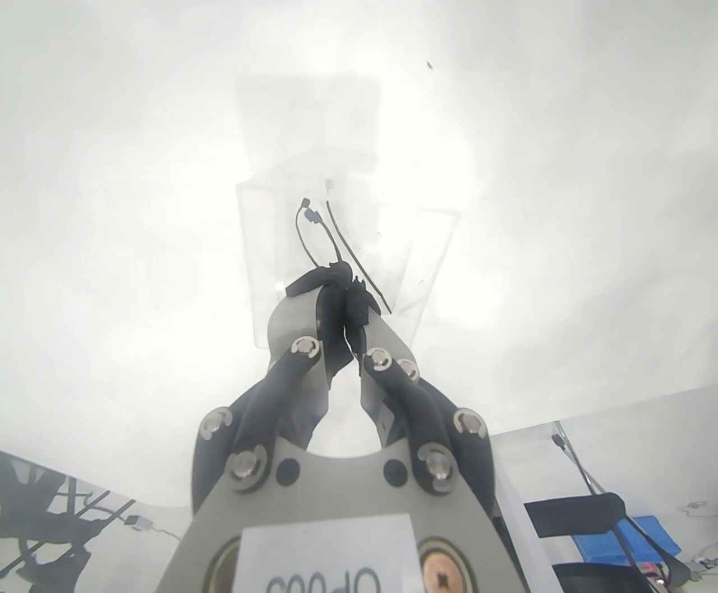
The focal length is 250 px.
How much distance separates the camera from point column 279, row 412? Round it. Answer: It's 0.07 m away.
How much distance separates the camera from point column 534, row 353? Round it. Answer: It's 0.21 m away.
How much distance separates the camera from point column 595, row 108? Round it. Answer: It's 0.12 m away.
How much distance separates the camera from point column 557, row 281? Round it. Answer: It's 0.17 m away.
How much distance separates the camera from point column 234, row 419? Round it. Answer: It's 0.08 m away.
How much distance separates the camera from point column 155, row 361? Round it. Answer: It's 0.22 m away.
